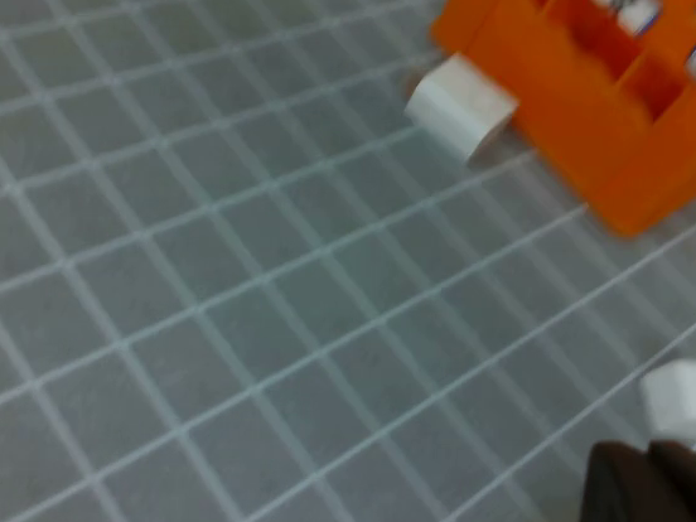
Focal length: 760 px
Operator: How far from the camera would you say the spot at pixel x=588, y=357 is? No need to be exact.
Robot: It's about 16 inches away.
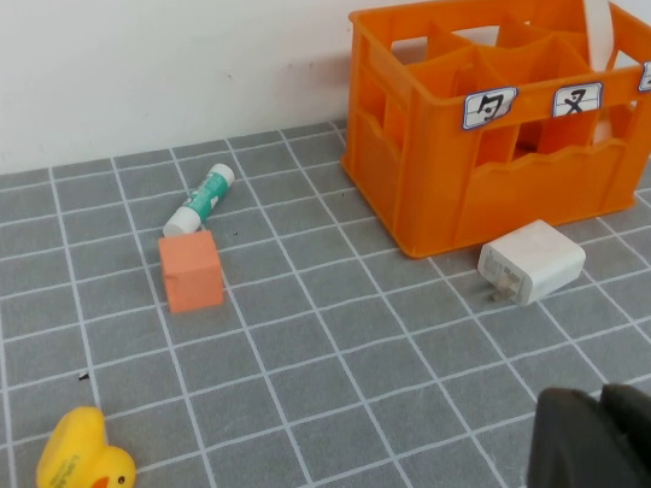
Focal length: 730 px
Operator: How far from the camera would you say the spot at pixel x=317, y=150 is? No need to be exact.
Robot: It's about 25 inches away.
